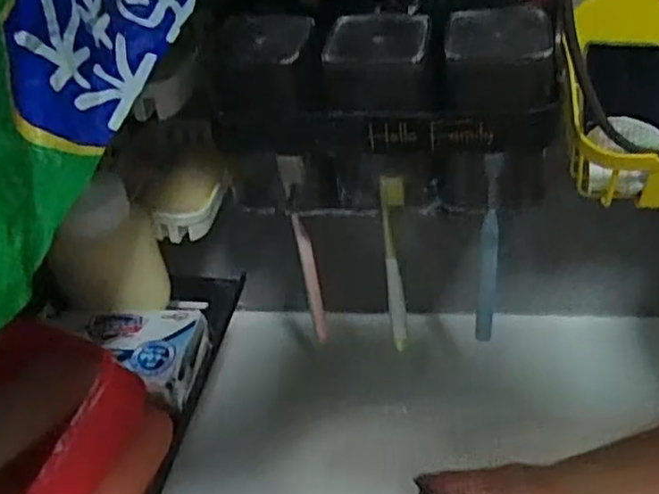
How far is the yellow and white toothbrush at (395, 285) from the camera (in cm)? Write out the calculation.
Edge pixels: (394, 176), (397, 350)
Physical size across the line of sight ≈ 12.4 cm
Size in pixels = √((397 − 394)² + (350 − 176)²) = 174 px
Focal length ≈ 660 px
Distance from the camera = focal length × physical size ÷ size in pixels = 660 × 12.4 ÷ 174 = 47.0 cm
